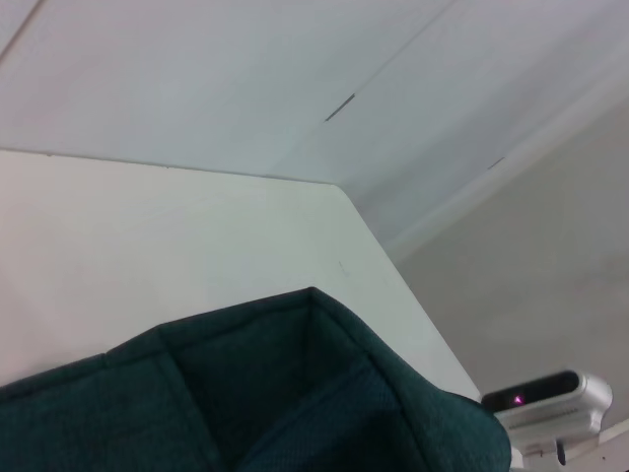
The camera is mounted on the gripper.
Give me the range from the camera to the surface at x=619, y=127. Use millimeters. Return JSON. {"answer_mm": 1425}
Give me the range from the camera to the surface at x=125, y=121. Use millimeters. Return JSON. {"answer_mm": 498}
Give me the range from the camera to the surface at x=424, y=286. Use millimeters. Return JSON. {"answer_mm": 1611}
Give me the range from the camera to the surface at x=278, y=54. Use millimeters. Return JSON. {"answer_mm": 528}
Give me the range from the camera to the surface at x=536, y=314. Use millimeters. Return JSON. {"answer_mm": 1515}
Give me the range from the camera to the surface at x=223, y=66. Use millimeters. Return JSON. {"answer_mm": 501}
